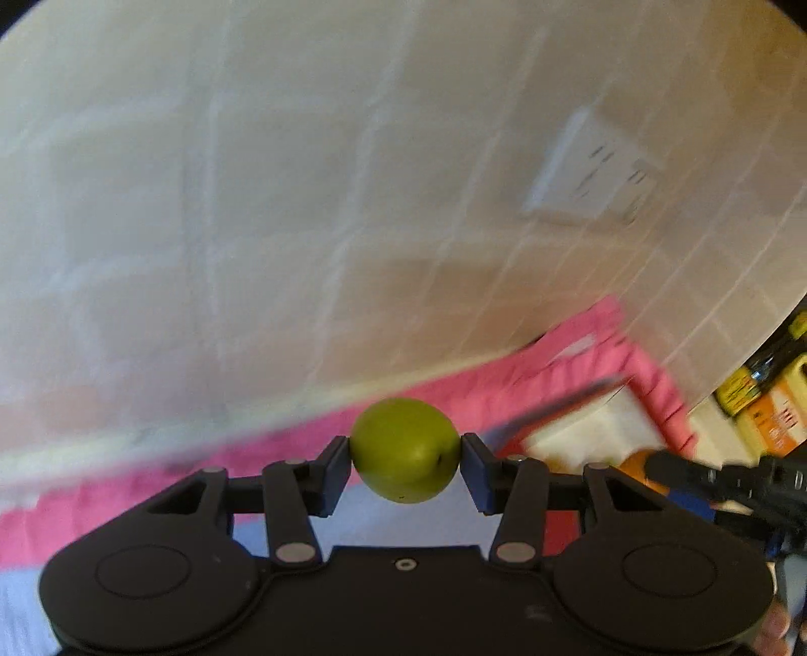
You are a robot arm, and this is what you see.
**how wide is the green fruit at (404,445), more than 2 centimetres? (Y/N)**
Y.

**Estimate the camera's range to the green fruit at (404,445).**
Roughly 0.132 metres.

